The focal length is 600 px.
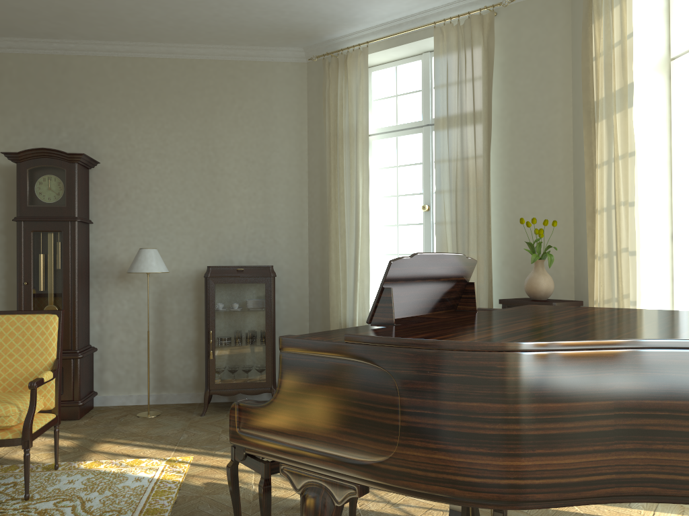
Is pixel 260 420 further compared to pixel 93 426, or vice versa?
pixel 93 426

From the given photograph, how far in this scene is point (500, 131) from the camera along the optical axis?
489 centimetres

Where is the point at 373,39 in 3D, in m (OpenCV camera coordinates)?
(0.27, -2.00, 5.45)

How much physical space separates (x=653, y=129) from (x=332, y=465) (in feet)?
10.6

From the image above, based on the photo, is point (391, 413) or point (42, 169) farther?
point (42, 169)

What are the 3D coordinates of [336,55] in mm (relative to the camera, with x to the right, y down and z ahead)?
(-84, -2027, 5961)

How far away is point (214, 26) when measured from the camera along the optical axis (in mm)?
5517

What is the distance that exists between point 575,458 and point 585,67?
10.3 ft

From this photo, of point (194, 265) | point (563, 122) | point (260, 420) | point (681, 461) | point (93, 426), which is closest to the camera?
point (681, 461)

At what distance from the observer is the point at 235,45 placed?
19.7 feet

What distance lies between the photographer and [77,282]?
17.9 feet

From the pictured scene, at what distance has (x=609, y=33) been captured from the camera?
3715 mm

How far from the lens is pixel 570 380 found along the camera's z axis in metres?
1.61

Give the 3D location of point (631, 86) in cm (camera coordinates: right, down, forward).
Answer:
(168, -101, 349)

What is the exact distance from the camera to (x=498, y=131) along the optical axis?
490cm

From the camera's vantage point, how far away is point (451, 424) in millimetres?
1627

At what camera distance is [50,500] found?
353 centimetres

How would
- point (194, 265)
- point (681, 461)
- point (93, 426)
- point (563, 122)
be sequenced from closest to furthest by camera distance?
point (681, 461) → point (563, 122) → point (93, 426) → point (194, 265)

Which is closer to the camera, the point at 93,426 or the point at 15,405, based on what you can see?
the point at 15,405

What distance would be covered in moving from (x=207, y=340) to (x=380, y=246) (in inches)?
75.5

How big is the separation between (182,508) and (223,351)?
2195 millimetres

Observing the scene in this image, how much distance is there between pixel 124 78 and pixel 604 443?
5.73m

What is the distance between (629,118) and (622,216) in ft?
1.91
